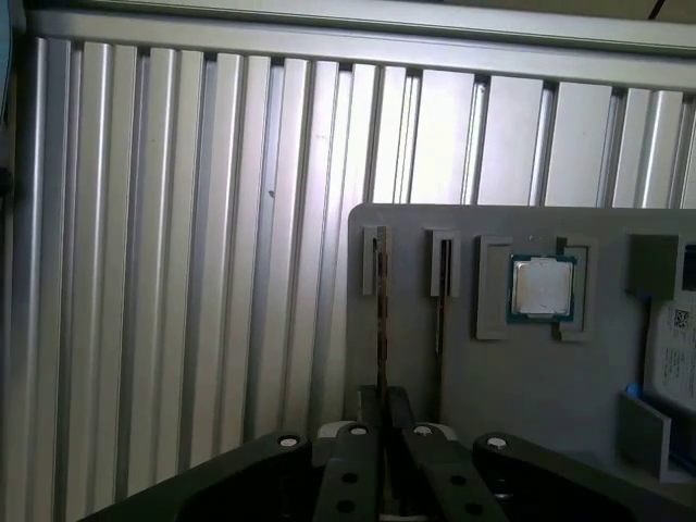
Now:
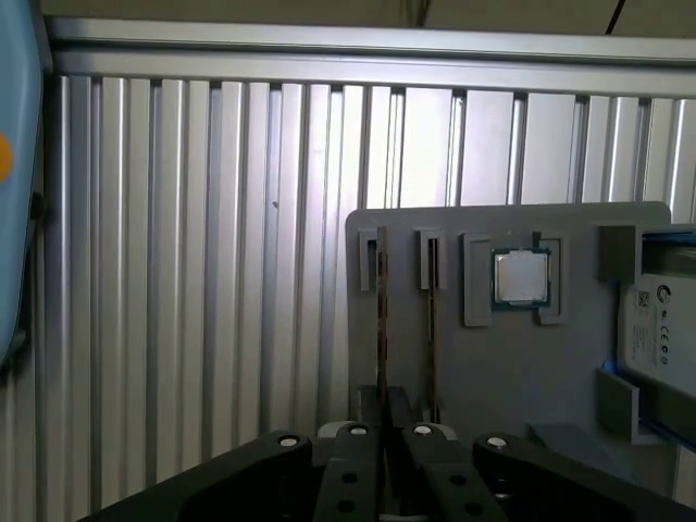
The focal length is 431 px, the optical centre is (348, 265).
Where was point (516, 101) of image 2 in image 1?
[544, 90]
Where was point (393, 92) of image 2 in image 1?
[408, 74]
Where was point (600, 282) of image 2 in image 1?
[629, 296]
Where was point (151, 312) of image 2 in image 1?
[129, 306]
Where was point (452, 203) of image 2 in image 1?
[468, 201]
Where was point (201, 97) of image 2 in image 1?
[194, 69]
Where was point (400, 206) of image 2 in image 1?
[410, 201]
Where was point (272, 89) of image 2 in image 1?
[273, 64]
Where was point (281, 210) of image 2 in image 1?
[277, 200]
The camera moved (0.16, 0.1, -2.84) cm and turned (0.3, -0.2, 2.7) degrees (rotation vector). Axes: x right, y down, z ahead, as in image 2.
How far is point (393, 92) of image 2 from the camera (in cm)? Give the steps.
Match in image 1: (408, 74)
Lens distortion: small
With the camera's turn undone = (408, 74) rotated by (-0.3, 0.2, -2.7) degrees = (400, 74)
Shift in y = 74 - 92 = -18 px
Pixels from centre = 74 - 265 = -191 px
Depth = (focal length * move down - pixels from centre * move ahead) / shift = (431 * 0.1 - (-191) * (-2.84)) / (-18) = (43.1 - 542.44) / (-18) = -499.34 / (-18) = 27.7 cm
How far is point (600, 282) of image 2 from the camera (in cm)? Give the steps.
Match in image 1: (629, 296)
Lens distortion: small
With the camera's turn undone = (629, 296) rotated by (-0.3, 0.2, -2.7) degrees = (632, 285)
Shift in x = 632 - 600 = 32 px
Pixels from centre = 632 - 348 = 284 px
Depth = (focal length * move right - pixels from centre * move ahead) / shift = (431 * 0.16 - 284 * (-2.84)) / 32 = (68.96 - (-806.56)) / 32 = 875.52 / 32 = 27.4 cm
